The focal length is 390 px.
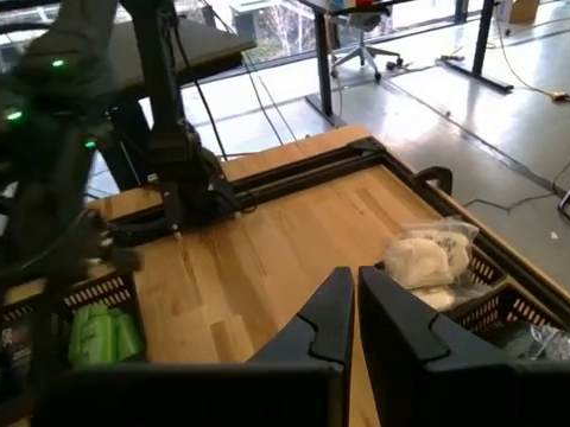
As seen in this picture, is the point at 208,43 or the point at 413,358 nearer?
the point at 413,358

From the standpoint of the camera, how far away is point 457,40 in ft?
11.790

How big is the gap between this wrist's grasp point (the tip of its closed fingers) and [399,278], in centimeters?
40.3

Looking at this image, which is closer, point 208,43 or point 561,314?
point 561,314

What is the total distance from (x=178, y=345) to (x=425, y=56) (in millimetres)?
3582

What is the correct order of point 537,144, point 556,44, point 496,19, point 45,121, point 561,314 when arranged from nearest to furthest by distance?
point 45,121 < point 561,314 < point 537,144 < point 556,44 < point 496,19

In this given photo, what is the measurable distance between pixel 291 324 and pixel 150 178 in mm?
800

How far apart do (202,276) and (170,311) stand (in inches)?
2.76

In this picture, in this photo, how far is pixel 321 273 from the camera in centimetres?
57.4

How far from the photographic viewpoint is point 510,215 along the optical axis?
178.0 centimetres

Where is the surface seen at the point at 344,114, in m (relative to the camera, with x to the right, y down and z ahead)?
(0.452, -0.739, 2.838)

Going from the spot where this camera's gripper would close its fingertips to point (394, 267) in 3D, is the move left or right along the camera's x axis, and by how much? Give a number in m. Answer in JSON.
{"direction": "right", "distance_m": 0.120}

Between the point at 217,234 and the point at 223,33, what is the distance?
0.722m

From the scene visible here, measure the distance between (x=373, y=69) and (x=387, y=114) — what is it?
82.4 centimetres

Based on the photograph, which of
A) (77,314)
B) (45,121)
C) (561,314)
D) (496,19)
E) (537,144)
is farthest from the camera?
(496,19)

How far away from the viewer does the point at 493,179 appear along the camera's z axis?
6.600 ft

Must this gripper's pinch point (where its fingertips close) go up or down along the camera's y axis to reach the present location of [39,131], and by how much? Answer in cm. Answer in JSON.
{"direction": "up", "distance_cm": 8.9}

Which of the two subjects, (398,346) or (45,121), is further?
(45,121)

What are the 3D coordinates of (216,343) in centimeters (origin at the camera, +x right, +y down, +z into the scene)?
(-8.7, 16.9, 51.0)

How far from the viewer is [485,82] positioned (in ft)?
9.739

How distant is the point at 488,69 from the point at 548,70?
1.526ft

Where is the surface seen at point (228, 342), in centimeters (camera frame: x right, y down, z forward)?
(-7.2, 16.8, 50.9)

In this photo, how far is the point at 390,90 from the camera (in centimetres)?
306.8

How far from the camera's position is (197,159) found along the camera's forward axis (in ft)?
2.076

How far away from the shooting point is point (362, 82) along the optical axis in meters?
3.254

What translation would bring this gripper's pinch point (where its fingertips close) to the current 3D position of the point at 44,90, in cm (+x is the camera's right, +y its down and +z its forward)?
(-22.8, -12.5, 24.4)

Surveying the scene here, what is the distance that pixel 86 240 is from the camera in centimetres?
36.7
